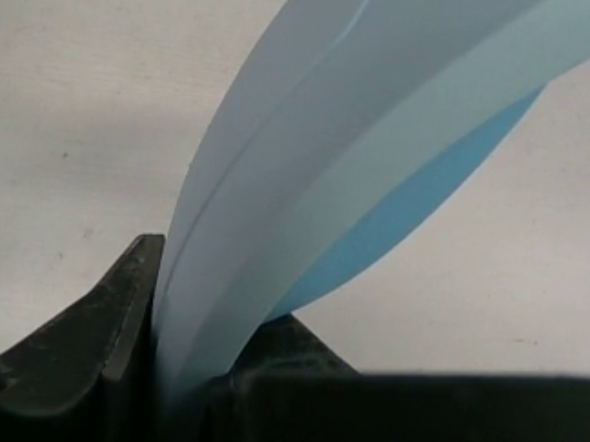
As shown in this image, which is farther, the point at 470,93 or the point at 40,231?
the point at 40,231

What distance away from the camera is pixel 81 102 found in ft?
1.26

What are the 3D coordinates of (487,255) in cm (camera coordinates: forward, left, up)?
(49.5, -12.7, -2.2)

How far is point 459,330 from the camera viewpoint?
0.49 meters

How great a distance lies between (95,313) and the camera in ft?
0.31

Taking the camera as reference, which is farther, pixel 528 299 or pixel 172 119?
pixel 528 299

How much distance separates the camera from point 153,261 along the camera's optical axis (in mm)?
119

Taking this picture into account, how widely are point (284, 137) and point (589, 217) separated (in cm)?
49.4

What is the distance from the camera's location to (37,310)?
15.18 inches

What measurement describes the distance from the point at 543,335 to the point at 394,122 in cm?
48.8

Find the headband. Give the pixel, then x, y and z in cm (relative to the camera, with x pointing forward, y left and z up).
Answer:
(470,31), at (6.5, -1.6, 1.7)

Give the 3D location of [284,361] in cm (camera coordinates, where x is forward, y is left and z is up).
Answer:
(8.6, 0.1, -1.6)

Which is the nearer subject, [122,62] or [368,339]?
[122,62]

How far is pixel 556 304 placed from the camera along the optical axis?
0.52 metres

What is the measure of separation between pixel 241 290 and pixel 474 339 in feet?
1.46

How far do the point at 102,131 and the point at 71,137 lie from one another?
0.057 ft

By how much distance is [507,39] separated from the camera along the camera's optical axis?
63 mm

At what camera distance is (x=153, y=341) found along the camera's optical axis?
0.302 ft
